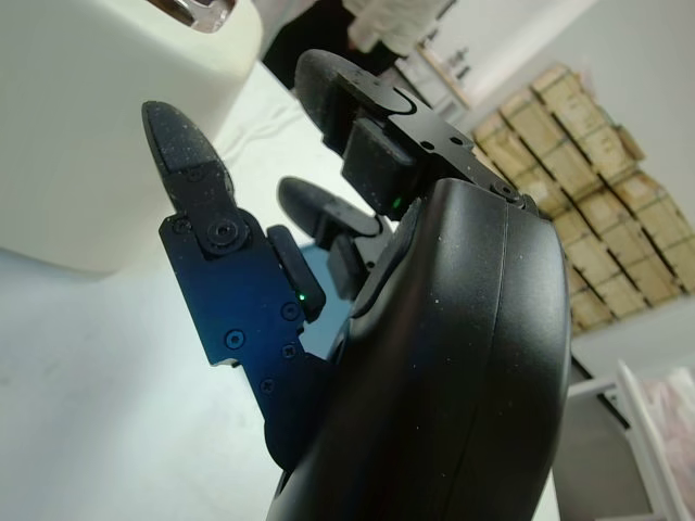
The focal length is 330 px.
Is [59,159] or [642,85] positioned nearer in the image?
[59,159]

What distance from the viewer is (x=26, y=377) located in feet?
0.490

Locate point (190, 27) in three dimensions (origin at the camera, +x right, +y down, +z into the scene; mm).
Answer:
(-53, -83, 117)

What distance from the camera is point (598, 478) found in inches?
69.50

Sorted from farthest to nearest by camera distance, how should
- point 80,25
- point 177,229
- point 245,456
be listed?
1. point 245,456
2. point 80,25
3. point 177,229

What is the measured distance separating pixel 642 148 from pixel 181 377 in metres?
2.758

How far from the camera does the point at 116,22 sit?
0.101 m

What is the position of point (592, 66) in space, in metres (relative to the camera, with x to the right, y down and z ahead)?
(1.494, -1.117, 1.891)

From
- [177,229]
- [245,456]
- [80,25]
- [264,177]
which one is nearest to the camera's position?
[177,229]

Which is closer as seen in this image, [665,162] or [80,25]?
[80,25]

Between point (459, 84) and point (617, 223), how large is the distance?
1.301 metres

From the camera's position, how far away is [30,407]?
14.5cm

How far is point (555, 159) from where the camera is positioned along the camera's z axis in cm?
194.6

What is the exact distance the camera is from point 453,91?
2025mm

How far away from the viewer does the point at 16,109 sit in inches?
4.52

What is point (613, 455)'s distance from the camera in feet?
6.660

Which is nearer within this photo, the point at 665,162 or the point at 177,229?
the point at 177,229

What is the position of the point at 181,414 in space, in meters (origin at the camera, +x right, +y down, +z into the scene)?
(-0.089, 0.089, 0.185)

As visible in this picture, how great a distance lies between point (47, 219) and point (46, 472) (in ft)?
0.368

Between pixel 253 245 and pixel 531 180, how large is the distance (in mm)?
2359

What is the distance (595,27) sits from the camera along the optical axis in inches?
71.03

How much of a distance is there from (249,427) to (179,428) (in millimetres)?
42

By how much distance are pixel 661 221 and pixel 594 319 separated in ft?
2.540
